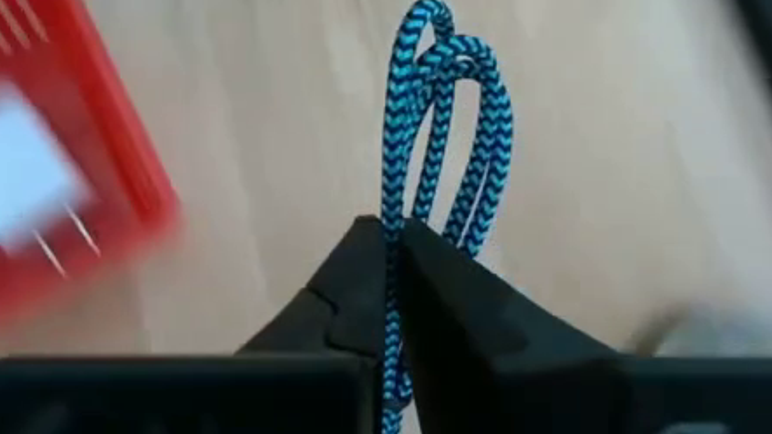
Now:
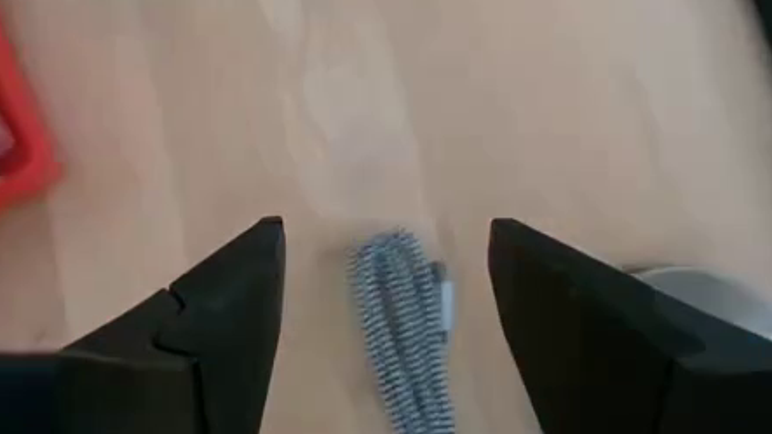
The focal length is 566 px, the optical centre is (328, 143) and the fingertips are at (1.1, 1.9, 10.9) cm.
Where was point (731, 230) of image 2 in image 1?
[754, 266]
